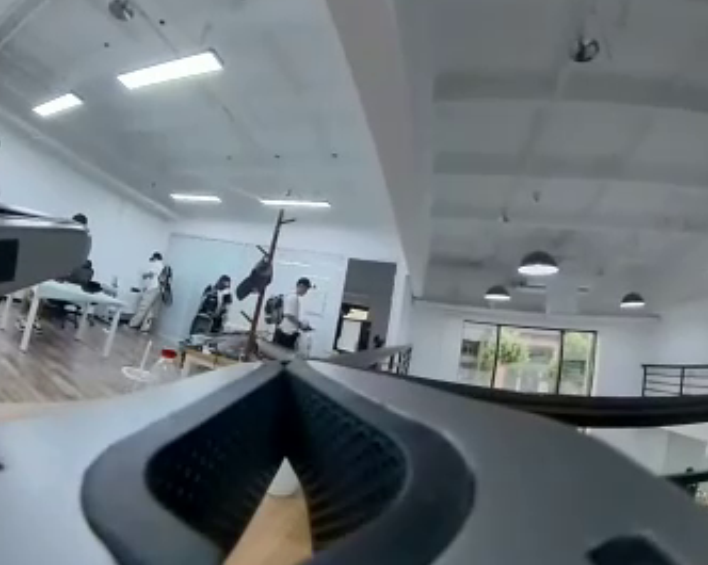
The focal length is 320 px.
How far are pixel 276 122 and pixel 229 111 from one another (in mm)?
650

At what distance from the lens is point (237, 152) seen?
462.7 centimetres

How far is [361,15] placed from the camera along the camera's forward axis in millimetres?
896

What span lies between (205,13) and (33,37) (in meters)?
2.508

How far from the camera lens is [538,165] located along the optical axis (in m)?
3.934

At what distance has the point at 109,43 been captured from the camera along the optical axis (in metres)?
2.227

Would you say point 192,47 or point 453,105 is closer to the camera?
point 192,47

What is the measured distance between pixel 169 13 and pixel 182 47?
46.8cm

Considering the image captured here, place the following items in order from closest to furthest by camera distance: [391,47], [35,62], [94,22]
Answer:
[391,47] < [94,22] < [35,62]

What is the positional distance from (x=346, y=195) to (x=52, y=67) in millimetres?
5113

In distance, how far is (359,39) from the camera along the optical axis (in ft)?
3.277

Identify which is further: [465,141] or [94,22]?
[465,141]

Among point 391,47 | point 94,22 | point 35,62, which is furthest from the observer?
point 35,62

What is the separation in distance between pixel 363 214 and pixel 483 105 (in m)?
3.007

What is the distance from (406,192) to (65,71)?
15.181 ft

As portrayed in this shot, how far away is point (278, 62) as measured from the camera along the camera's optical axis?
8.811ft

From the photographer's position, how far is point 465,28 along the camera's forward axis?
2.139 m

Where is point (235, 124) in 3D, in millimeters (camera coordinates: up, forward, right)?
(2144, 3838, -1585)

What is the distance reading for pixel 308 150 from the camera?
4.355 metres

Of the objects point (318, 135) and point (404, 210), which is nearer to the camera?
point (404, 210)

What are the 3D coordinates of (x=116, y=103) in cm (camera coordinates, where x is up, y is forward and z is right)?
(249.8, 334.4, -339.8)

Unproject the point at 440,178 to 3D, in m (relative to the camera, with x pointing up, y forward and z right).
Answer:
(1.421, 4.418, 1.253)

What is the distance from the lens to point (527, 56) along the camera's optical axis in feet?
7.623
